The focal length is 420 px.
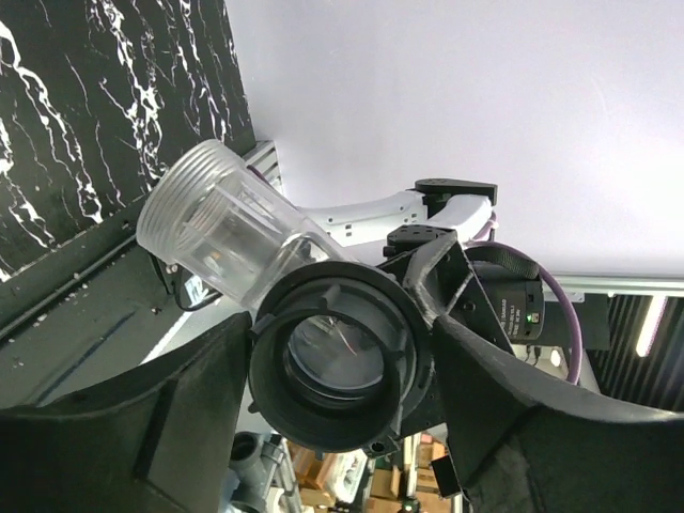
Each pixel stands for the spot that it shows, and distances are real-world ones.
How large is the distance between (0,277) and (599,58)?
0.790 m

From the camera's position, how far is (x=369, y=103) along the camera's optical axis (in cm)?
73.3

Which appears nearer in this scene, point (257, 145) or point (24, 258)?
point (24, 258)

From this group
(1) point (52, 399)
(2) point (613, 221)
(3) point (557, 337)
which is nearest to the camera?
(1) point (52, 399)

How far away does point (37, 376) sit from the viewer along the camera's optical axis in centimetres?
34.9

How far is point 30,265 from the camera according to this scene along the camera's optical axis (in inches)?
13.57

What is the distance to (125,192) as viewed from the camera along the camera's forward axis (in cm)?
44.4

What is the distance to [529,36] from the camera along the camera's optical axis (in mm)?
629

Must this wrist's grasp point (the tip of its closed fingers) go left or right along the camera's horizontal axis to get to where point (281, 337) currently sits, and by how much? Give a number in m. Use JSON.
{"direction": "left", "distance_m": 0.020}

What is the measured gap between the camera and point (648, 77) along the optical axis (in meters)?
0.624

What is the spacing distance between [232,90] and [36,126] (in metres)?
0.360

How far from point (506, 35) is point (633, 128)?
25.7 cm

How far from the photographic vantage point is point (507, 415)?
7.1 centimetres

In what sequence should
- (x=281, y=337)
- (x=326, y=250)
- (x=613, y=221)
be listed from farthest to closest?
(x=613, y=221) > (x=326, y=250) > (x=281, y=337)

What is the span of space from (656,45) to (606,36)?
7.0cm

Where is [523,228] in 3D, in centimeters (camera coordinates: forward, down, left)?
(79.7, -6.2, -34.5)

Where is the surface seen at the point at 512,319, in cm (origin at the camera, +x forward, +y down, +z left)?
(30.2, 4.3, -12.3)

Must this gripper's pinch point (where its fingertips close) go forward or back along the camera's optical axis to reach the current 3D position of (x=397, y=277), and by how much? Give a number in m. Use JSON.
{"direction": "forward", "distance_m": 0.073}

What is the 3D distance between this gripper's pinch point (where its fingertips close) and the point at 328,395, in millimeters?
31

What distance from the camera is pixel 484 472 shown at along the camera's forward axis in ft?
0.265

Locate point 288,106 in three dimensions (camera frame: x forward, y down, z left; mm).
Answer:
(765, -284, 102)

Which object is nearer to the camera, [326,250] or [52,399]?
[326,250]

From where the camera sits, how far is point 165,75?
501 mm

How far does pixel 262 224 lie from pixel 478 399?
4.38 inches

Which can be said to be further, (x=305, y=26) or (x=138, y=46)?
(x=305, y=26)

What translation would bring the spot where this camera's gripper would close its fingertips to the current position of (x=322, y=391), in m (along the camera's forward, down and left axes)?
(0.005, 0.029, 0.006)

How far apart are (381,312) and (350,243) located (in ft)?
1.383
